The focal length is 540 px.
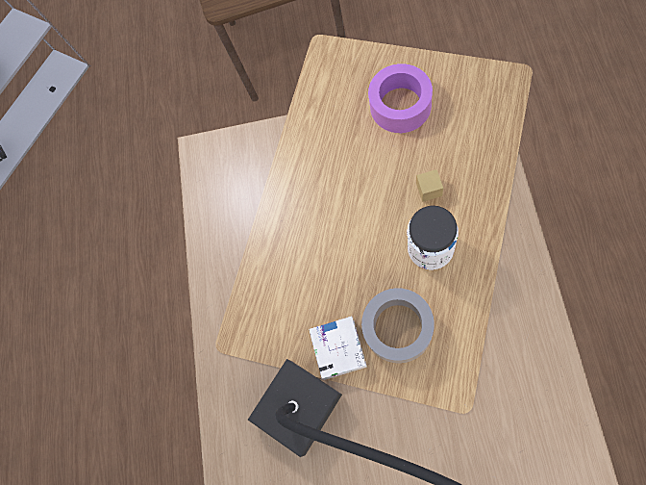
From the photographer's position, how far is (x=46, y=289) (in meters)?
2.01

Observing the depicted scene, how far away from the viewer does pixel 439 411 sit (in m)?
0.83

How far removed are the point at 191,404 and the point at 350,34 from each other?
1502mm

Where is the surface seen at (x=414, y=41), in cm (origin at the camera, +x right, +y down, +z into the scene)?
(36.0, -78.3, 209.1)

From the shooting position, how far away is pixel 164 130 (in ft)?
7.03

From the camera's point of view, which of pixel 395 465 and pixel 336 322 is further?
pixel 336 322

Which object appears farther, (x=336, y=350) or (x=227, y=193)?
(x=227, y=193)

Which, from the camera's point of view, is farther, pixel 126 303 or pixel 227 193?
pixel 126 303

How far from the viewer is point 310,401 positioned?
823 millimetres

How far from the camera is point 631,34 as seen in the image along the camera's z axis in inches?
77.06

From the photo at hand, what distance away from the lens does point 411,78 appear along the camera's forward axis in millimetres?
971

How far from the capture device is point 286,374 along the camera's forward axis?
84.2cm

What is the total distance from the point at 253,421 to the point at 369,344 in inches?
8.33

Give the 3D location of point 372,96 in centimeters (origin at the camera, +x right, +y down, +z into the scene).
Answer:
(8.9, -26.0, 96.2)

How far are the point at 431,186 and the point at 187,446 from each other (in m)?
1.29

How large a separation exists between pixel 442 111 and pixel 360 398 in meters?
0.53

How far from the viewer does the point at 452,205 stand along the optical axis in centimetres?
92.7

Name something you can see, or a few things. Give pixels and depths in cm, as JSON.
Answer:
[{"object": "jar", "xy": [432, 237], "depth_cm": 80.3}, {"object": "cube", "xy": [429, 185], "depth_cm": 90.7}]
